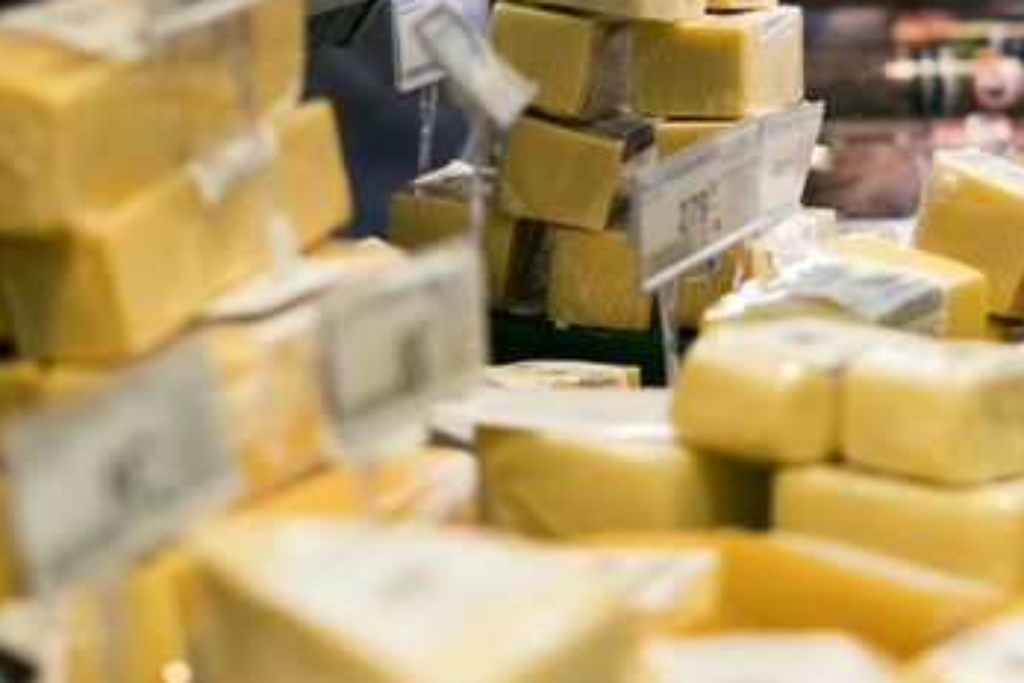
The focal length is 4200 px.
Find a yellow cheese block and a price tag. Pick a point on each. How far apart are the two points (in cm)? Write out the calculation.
Yellow cheese block: pixel (407, 669), depth ≈ 108.3 cm
Price tag: pixel (116, 469), depth ≈ 114.3 cm
Gap in the image plane ≈ 9.8 cm
Depth gap = 114.3 − 108.3 = 6.0 cm
Straight-line distance = √(gap in the image plane² + depth gap²) = √(9.8² + 6.0²) = 11.5 cm
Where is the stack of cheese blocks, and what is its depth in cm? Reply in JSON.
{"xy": [613, 86], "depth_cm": 159.9}
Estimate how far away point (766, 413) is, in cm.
131.8
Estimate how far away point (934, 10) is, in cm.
197.6
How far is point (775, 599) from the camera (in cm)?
127.6
